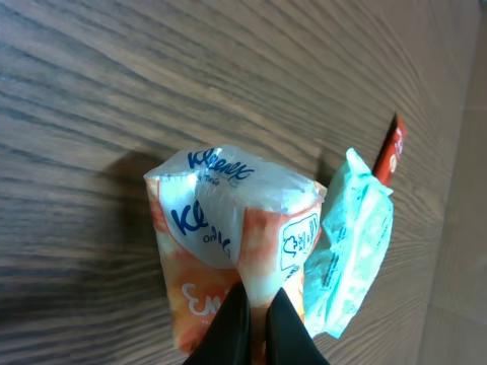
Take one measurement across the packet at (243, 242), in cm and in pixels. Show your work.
Actual size ≈ 5.9 cm
Opposite edges: (226, 145), (261, 336)
Size in pixels = √((261 − 226)² + (336 − 145)²) = 194 px
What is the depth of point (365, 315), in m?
0.339
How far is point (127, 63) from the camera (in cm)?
11.0
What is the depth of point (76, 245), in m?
0.106
